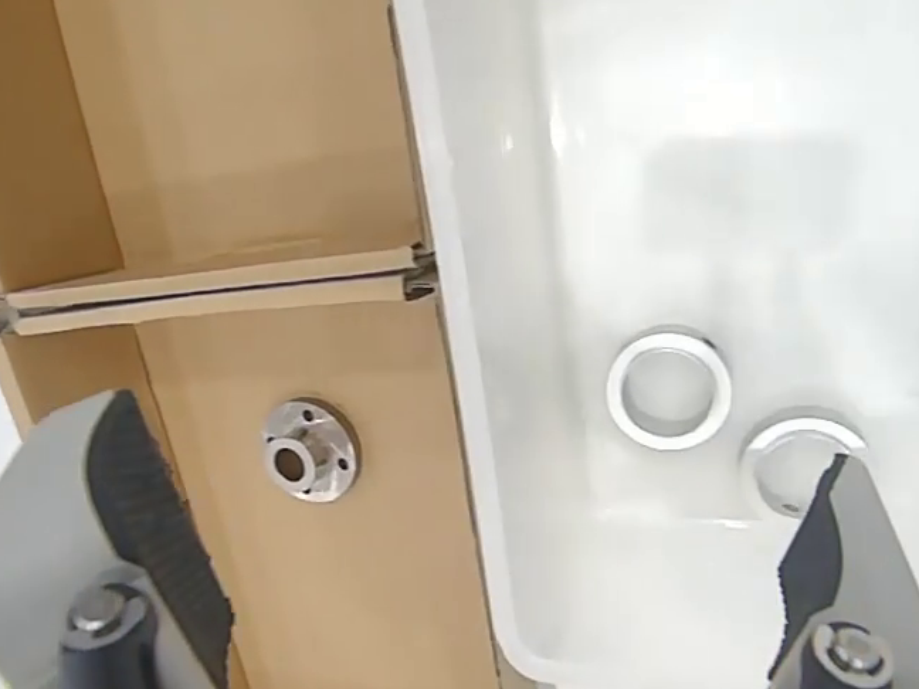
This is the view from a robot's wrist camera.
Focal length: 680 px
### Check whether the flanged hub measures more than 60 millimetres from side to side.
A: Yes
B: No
B

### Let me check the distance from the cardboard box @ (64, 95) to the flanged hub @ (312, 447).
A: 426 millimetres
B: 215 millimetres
B

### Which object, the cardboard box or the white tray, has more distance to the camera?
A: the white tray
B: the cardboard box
B

